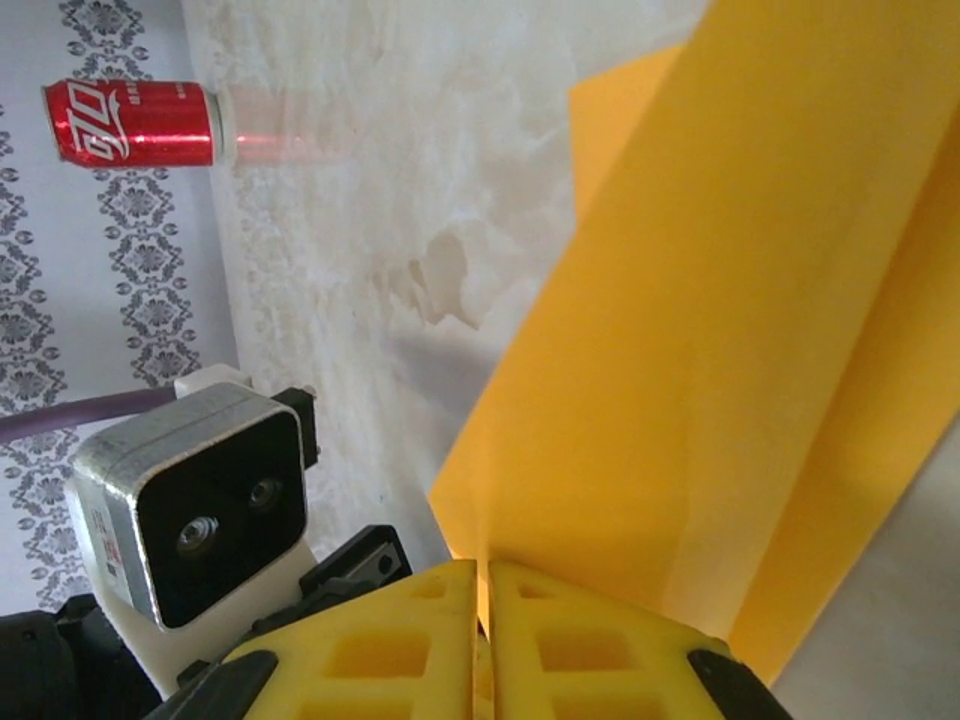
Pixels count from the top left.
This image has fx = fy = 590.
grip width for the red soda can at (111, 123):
0.06 m
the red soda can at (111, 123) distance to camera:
0.43 m
